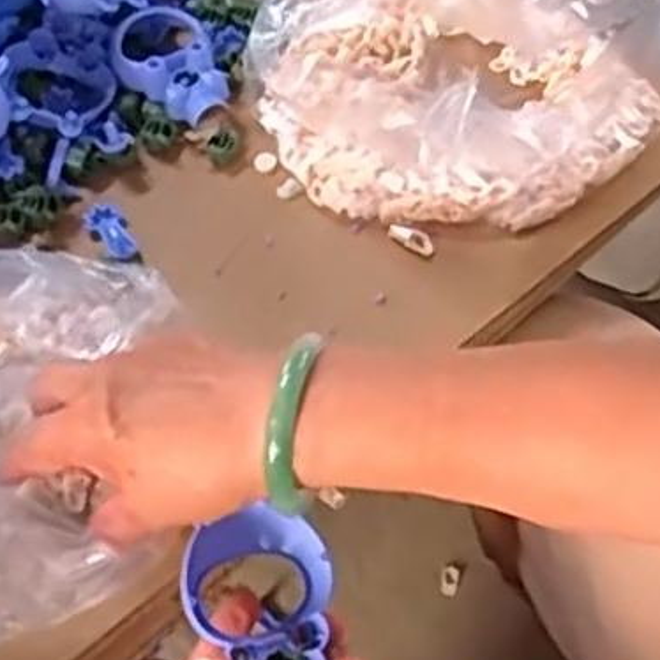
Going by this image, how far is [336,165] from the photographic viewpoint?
576 millimetres

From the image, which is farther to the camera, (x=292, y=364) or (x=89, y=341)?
(x=89, y=341)

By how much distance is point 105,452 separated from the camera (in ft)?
1.36

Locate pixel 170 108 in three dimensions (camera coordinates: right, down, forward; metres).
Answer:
(-0.088, -0.123, 0.590)

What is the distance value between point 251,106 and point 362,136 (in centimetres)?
7.6

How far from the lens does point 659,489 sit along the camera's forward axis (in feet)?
1.22

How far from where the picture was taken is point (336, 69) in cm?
61.2

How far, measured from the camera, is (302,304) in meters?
0.54

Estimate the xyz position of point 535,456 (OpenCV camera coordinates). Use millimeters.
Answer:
(73, 44, 382)

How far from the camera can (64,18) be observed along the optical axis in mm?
612

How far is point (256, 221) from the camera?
0.57 m

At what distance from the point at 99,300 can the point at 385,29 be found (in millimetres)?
248

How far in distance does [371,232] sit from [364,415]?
0.19 m

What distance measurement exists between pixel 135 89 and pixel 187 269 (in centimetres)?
12.5

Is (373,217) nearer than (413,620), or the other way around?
(373,217)

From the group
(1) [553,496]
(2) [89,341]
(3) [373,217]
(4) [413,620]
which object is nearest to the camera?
(1) [553,496]

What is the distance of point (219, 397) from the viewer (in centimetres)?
41.4

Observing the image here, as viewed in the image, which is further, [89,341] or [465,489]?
[89,341]

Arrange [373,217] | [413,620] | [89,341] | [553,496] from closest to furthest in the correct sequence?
[553,496] < [89,341] < [373,217] < [413,620]

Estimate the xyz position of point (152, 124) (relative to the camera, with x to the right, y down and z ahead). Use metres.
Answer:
(-0.098, -0.115, 0.591)

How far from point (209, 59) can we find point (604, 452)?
34.3 cm

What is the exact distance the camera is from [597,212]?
1.881 ft

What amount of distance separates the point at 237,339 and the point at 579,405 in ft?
0.66
